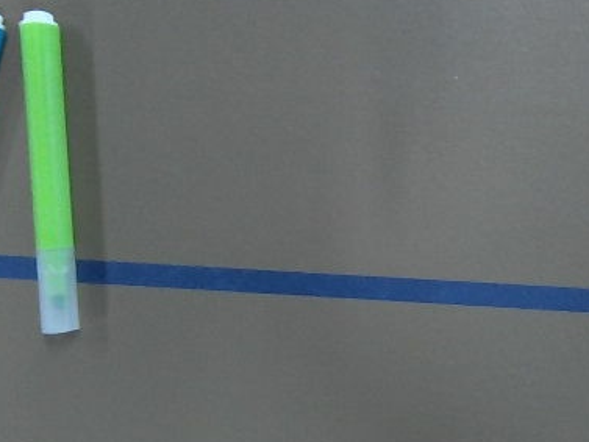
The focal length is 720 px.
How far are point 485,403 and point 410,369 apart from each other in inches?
1.35

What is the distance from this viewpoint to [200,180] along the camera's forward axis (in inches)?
12.18

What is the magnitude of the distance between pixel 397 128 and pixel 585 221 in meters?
0.086

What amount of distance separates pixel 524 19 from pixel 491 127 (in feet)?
0.151

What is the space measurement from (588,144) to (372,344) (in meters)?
0.122

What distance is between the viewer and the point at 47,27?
301 mm

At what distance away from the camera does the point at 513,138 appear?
0.962ft

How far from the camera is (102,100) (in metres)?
0.313

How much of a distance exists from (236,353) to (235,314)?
17 mm

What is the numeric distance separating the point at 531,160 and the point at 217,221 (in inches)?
5.27

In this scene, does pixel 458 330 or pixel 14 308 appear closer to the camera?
pixel 458 330

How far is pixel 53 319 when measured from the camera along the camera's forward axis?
0.308 m

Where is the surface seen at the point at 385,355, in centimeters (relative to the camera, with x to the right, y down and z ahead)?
(3.8, 5.7, 30.4)

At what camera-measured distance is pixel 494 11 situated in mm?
292

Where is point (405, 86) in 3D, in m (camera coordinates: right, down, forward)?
(0.046, -0.056, 0.297)

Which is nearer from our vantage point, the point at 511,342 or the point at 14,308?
the point at 511,342

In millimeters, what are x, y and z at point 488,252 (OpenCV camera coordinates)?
(81, 13, 296)

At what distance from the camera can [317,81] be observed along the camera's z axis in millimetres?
302

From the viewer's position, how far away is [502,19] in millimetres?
291

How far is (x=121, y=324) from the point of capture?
0.316 metres
